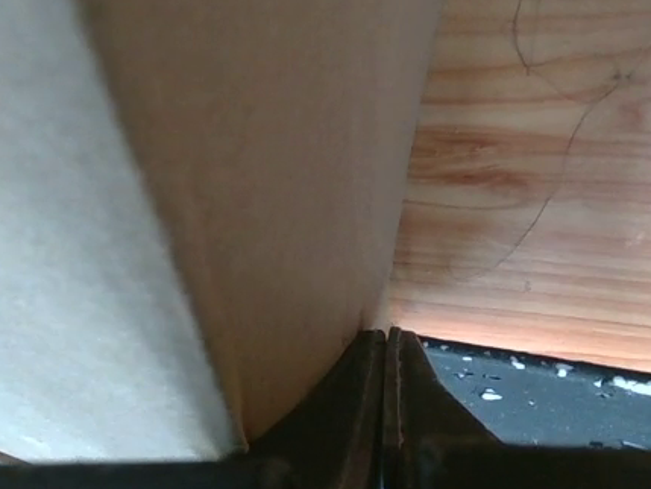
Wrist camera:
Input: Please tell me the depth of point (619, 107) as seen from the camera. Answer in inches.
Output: 3.6 in
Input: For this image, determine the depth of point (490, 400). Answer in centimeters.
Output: 17.6 cm
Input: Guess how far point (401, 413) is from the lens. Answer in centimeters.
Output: 9.0 cm
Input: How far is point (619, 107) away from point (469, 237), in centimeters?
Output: 4.3 cm
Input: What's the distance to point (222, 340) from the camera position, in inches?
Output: 2.7 in
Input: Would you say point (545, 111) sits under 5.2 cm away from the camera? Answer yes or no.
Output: no
